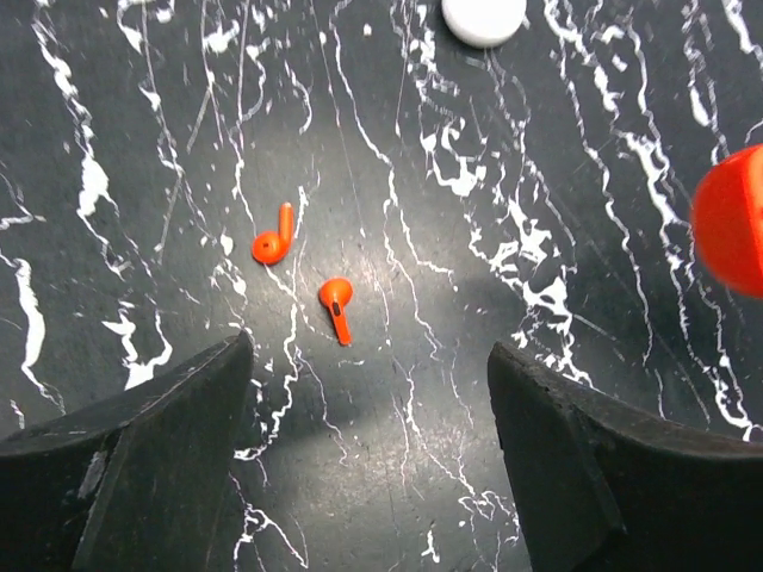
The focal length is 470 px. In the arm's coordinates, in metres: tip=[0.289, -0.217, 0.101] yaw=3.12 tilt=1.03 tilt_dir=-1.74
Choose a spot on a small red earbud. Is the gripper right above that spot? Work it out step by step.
Small red earbud: at (271, 247)
Spot straight below the gripper: (327, 351)
Gap right in the picture ≈ -0.030 m
Gap up in the picture ≈ 0.049 m
Picture right, in the arm's axes = (cos(yaw), sin(yaw)) = (cos(3.12), sin(3.12)) = (-1.000, 0.022)
Picture up, in the arm's axes = (-sin(yaw), cos(yaw)) = (-0.022, -1.000)
Move = gap right × picture right + gap up × picture up = -0.030 × (-1.000, 0.022) + 0.049 × (-0.022, -1.000) = (0.029, -0.050) m
Target = tip + move = (0.289, -0.217) + (0.029, -0.050) = (0.318, -0.267) m
Distance to move = √(0.029² + (-0.050)²) = 0.058 m
Lined up (within 0.02 m)? 0.058 ≥ 0.02, so no
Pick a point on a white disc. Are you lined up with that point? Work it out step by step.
White disc: at (481, 23)
Spot straight below the gripper: (327, 351)
Gap right in the picture ≈ 0.082 m
Gap up in the picture ≈ 0.187 m
Picture right, in the arm's axes = (cos(yaw), sin(yaw)) = (cos(3.12), sin(3.12)) = (-1.000, 0.022)
Picture up, in the arm's axes = (-sin(yaw), cos(yaw)) = (-0.022, -1.000)
Move = gap right × picture right + gap up × picture up = 0.082 × (-1.000, 0.022) + 0.187 × (-0.022, -1.000) = (-0.086, -0.185) m
Target = tip + move = (0.289, -0.217) + (-0.086, -0.185) = (0.203, -0.402) m
Distance to move = √((-0.086)² + (-0.185)²) = 0.204 m
Lined up (within 0.02 m)? 0.204 ≥ 0.02, so no
